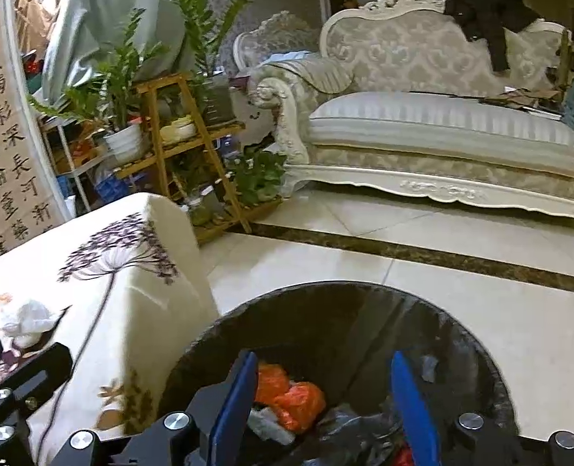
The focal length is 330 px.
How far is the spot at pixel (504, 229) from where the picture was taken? Maybe 1.24m.
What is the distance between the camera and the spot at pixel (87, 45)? Its depth is about 1.09m.
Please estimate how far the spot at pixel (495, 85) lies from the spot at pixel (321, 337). I get 1.81m.
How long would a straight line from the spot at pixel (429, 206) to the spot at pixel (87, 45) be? 1.74m or so.
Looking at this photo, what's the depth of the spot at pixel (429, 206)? Its depth is about 1.47m.
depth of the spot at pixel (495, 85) Maybe 1.44m.
